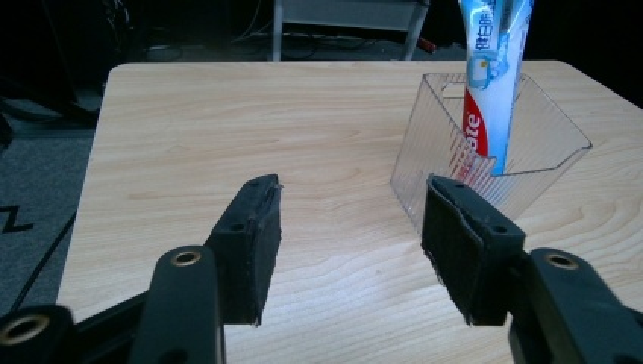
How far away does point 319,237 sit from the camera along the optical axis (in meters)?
0.28

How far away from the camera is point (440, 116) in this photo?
0.24 m

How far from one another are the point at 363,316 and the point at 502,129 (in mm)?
185

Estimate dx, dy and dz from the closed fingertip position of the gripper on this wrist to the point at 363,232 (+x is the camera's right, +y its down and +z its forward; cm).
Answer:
(2.7, 3.8, 17.6)

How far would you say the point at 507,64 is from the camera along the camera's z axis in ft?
0.82

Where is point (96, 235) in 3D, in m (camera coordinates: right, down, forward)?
(-0.171, 0.042, 0.249)

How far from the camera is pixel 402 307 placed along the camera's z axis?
9.71 inches

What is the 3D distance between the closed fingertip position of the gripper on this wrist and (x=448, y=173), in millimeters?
155

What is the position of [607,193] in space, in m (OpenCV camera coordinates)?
(0.330, 0.014, 0.374)

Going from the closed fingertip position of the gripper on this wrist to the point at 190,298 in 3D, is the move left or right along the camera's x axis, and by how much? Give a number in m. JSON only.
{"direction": "left", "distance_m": 0.033}

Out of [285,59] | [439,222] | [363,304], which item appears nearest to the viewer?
[439,222]

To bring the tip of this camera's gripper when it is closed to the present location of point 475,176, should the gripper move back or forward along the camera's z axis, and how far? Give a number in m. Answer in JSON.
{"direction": "forward", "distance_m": 0.112}

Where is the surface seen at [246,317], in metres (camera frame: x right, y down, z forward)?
(-0.017, 0.032, 0.077)

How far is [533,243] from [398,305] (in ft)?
0.52

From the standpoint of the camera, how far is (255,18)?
5.796 feet

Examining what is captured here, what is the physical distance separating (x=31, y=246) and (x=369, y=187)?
0.98 m

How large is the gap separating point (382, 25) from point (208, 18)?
2.705 feet

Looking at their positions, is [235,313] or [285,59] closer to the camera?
[235,313]

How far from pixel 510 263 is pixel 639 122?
644mm

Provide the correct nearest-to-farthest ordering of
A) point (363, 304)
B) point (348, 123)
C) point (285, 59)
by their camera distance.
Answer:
point (363, 304) < point (348, 123) < point (285, 59)

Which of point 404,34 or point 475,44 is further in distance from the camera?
point 404,34

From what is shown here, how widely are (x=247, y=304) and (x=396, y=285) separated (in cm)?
20.5

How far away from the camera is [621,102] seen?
1.804 feet

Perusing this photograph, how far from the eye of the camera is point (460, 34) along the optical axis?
7.038 feet

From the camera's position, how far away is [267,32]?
1.85 metres

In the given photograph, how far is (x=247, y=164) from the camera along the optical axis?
12.81 inches

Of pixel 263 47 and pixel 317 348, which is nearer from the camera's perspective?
pixel 317 348
